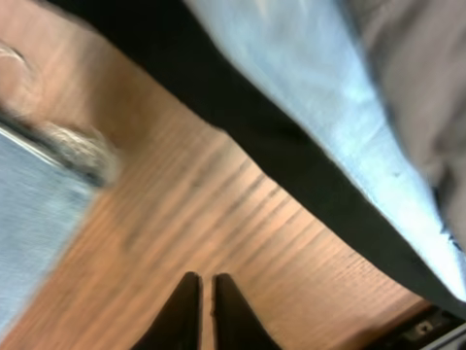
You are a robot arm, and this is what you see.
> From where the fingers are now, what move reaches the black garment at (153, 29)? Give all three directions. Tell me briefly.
The black garment at (153, 29) is 17mm left, 71mm up and 41mm forward.
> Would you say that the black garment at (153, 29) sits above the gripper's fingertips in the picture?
Yes.
